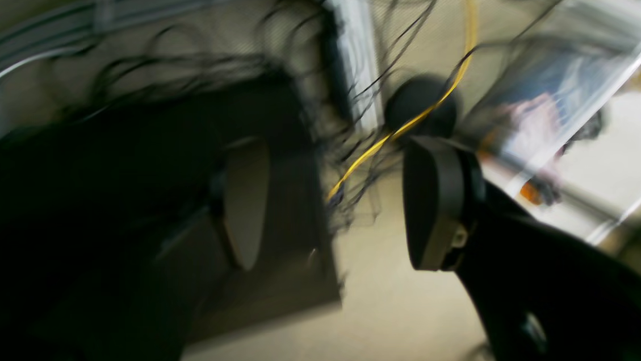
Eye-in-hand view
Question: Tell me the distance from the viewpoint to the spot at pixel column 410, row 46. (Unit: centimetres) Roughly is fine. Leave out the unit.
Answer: 23

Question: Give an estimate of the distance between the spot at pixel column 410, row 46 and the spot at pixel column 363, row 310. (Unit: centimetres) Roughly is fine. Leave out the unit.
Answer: 29

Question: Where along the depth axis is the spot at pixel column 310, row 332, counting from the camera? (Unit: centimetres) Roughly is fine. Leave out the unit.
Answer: 37

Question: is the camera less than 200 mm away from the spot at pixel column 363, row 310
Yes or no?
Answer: No

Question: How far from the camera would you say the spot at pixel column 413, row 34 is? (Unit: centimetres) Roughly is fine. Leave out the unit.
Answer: 22

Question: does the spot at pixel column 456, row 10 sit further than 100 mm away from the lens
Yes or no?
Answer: Yes

